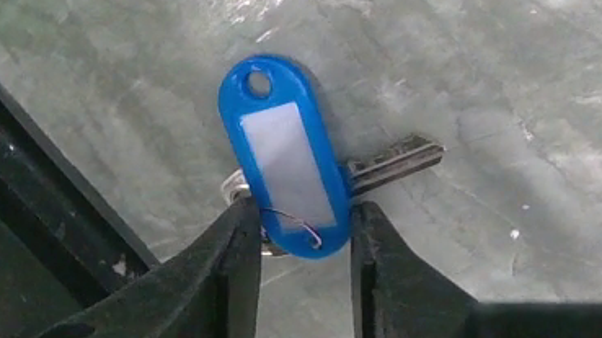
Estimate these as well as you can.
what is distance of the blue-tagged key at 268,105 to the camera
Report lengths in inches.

5.4 in.

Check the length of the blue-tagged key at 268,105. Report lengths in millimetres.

I make the blue-tagged key at 268,105 about 49 mm.

